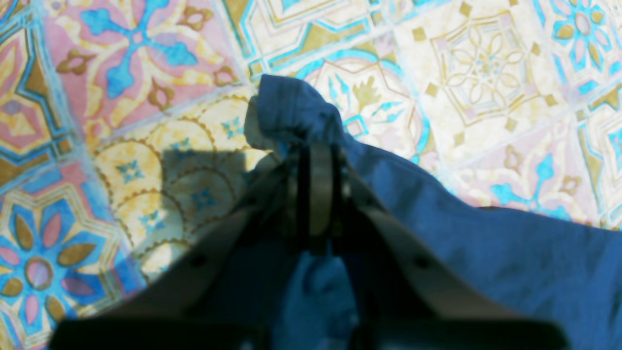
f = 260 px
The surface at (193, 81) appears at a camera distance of 13.7 cm.
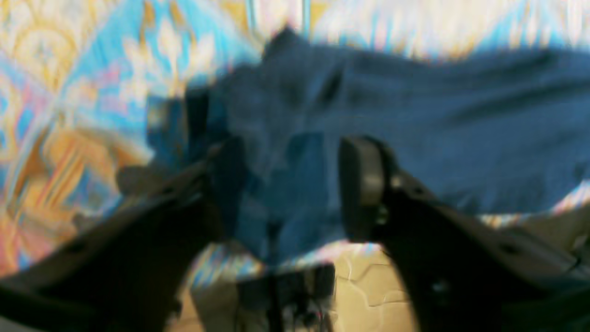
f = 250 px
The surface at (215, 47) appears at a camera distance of 13.8 cm.
